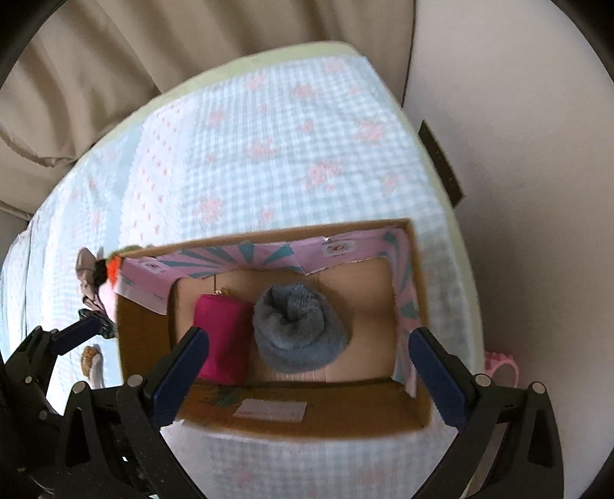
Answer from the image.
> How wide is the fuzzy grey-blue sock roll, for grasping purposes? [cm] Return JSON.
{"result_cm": 7.6}
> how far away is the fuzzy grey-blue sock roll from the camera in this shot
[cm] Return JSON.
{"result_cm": 18.3}
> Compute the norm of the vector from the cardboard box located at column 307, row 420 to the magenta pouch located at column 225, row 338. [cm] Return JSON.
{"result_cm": 11.6}
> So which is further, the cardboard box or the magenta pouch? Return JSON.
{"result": "magenta pouch"}
